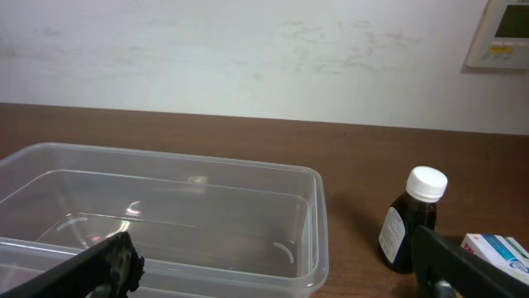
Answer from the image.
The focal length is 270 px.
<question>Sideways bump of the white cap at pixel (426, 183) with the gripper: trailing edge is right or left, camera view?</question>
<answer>left</answer>
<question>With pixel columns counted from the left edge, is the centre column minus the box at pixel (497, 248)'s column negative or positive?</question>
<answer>negative</answer>
